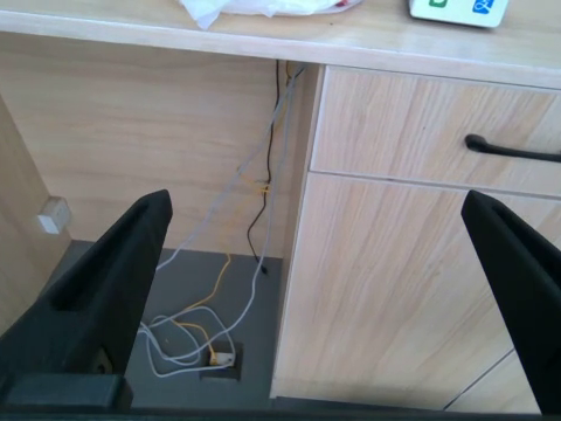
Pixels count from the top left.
1. Give the depth of point (191, 361) relative to the camera.
114.5 centimetres
2. Give the 3D distance separating point (361, 16) and point (222, 206).
89.8 centimetres
3. What's the z-distance of point (516, 82) from the camera?
34.9 centimetres
4. Range to point (68, 195)?
127.1 centimetres
5. What's the camera depth reading for point (472, 95)?
36.0 centimetres
